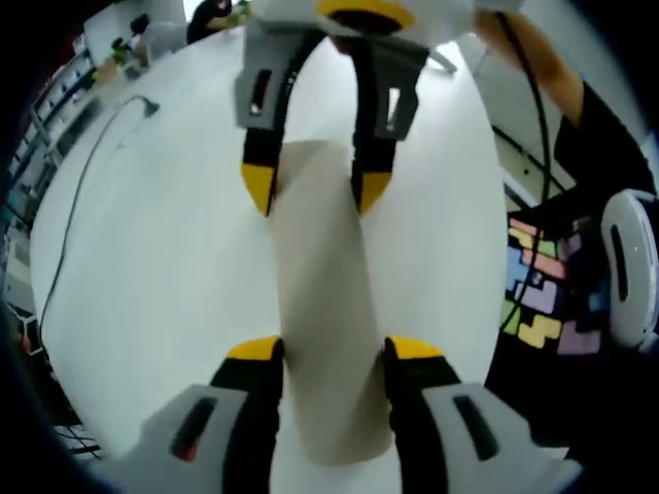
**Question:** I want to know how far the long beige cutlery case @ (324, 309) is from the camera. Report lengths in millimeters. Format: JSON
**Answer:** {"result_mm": 126}

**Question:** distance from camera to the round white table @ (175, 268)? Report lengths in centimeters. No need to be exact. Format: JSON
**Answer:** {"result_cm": 14}

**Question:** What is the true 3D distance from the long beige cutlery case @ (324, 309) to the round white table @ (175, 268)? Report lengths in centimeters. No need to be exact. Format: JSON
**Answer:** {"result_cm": 13}

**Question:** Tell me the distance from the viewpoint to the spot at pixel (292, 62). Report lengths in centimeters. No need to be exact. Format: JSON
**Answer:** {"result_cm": 8}

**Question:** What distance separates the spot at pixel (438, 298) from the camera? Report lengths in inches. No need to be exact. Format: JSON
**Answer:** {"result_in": 6}

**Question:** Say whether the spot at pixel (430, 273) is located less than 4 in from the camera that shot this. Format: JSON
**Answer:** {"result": false}

